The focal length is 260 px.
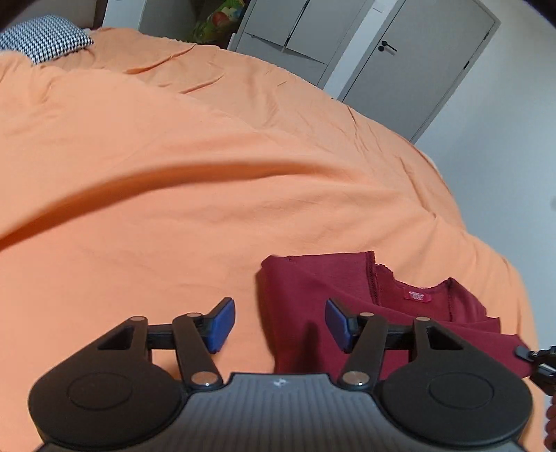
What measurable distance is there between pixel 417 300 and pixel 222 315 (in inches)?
10.29

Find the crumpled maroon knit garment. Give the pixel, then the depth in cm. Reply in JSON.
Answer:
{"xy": [313, 289], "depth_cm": 18.9}

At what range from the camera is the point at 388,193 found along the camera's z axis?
1.252 feet

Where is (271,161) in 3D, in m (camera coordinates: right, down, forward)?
(-0.015, -0.093, 0.289)

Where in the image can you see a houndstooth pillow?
(45, 37)

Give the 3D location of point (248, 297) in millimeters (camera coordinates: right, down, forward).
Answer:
(-28, 43, 195)

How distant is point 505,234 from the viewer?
51.14 inches

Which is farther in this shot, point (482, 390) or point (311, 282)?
point (311, 282)

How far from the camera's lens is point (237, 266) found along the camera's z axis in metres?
0.21

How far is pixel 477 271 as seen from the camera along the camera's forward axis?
0.38 metres

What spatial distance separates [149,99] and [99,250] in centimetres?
23.8

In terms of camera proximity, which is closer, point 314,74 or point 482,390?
point 482,390

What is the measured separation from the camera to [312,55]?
185.1cm

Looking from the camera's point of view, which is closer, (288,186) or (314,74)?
(288,186)

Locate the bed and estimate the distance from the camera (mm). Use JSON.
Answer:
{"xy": [174, 209], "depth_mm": 214}

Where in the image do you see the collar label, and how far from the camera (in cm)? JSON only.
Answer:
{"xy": [417, 296], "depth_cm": 28.7}

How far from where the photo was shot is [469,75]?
5.155ft

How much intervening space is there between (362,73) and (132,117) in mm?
2326

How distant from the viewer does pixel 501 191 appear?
1.41 metres

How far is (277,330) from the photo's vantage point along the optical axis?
0.18 meters

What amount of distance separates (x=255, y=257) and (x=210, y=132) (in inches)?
6.46
